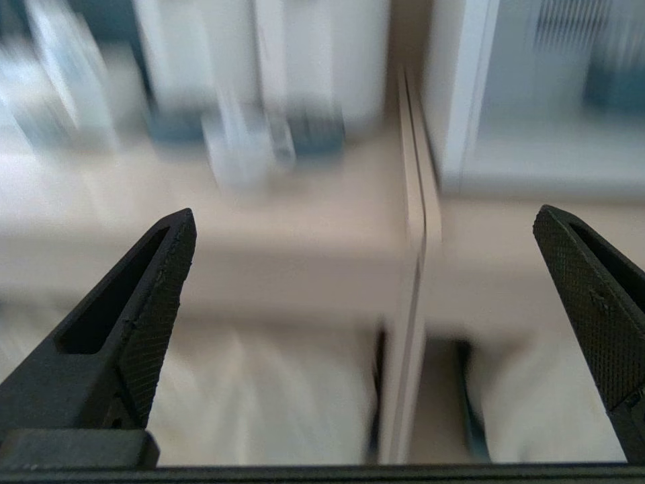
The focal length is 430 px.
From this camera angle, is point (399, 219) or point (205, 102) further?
point (205, 102)

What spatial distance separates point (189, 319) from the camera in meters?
0.742

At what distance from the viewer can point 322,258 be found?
18.01 inches

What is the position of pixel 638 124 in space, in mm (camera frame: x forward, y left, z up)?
(587, -435, 161)

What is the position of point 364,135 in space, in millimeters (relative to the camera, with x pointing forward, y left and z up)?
(707, -69, 173)

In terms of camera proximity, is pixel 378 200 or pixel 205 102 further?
pixel 205 102

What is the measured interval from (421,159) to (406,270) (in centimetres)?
17.3

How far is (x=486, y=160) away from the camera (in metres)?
0.508

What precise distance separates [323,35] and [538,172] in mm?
346

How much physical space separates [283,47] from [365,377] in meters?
0.537

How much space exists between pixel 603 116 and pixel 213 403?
0.735 metres

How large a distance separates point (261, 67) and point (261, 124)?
0.819 feet

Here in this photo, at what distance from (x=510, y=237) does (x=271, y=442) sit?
513mm

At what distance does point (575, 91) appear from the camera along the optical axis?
64.6cm

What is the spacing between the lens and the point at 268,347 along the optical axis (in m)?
0.714

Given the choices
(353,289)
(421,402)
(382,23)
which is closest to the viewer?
(353,289)

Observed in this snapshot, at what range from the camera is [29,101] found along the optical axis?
23.81 inches

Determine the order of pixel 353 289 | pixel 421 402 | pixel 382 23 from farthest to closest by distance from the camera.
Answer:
pixel 421 402 > pixel 382 23 > pixel 353 289

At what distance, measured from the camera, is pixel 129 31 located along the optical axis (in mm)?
758

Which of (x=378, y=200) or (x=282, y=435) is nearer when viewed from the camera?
(x=378, y=200)

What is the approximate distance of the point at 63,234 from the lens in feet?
1.587

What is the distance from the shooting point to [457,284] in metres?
0.451

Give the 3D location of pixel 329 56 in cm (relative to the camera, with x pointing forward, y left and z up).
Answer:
(63.3, -1.1, 26.9)
